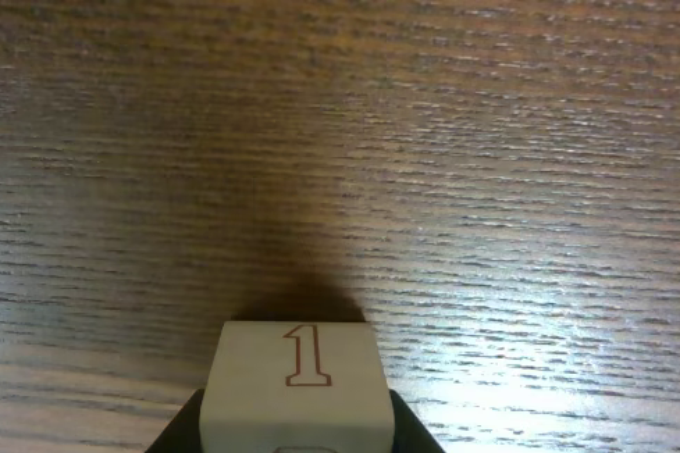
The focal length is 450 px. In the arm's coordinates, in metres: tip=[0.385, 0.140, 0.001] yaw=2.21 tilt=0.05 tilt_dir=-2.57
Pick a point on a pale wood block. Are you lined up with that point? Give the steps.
Pale wood block: pixel (295, 421)
Going straight down, the gripper lands at: (292, 413)
Gap right in the image ~ 0.001 m
Gap up in the image ~ 0.016 m
Image right, in the arm's axes = (cos(yaw), sin(yaw)) = (cos(2.21), sin(2.21)) = (-0.597, 0.803)
Image up, in the arm's axes = (-sin(yaw), cos(yaw)) = (-0.803, -0.597)
Move = gap right * image right + gap up * image up = 0.001 * (-0.597, 0.803) + 0.016 * (-0.803, -0.597) = (-0.013, -0.009) m
Target = tip + move = (0.385, 0.140) + (-0.013, -0.009) = (0.372, 0.131) m
Distance to move = sqrt((-0.013)**2 + (-0.009)**2) = 0.016 m
Lined up (within 0.02 m)? 0.016 < 0.02, so yes
